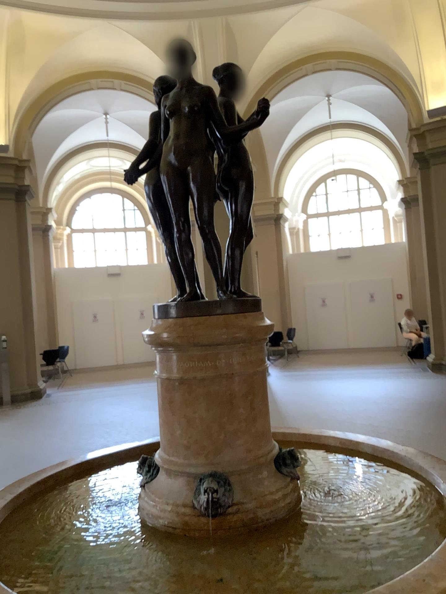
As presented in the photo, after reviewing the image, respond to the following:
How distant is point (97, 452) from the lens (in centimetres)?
265

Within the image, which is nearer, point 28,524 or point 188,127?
point 188,127

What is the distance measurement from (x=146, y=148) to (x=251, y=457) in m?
1.26

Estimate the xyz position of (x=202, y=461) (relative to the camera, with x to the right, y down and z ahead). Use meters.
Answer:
(-0.08, 0.60, 1.79)

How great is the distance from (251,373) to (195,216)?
2.05 ft

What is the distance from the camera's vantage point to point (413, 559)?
4.77ft

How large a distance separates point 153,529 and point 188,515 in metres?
0.17

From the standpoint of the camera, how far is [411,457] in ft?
7.25

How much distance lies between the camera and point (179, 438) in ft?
6.02

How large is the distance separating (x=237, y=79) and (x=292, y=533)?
71.5 inches

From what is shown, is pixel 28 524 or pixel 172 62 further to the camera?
pixel 28 524

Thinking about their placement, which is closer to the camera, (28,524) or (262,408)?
(262,408)

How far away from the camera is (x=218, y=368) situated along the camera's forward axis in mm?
1808

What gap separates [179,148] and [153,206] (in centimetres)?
36

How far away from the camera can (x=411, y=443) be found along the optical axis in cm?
363

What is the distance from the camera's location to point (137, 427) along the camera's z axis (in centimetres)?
483

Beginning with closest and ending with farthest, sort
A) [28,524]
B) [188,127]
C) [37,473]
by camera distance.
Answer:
[188,127], [28,524], [37,473]

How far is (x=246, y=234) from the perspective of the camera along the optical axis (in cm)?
209

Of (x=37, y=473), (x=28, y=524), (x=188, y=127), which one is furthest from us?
(x=37, y=473)

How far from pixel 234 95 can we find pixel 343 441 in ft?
5.77

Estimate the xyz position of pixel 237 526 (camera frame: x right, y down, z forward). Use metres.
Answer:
(0.04, 0.80, 1.72)

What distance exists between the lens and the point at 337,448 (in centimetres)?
256

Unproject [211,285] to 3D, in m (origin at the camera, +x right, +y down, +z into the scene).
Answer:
(-0.05, -0.04, 1.92)
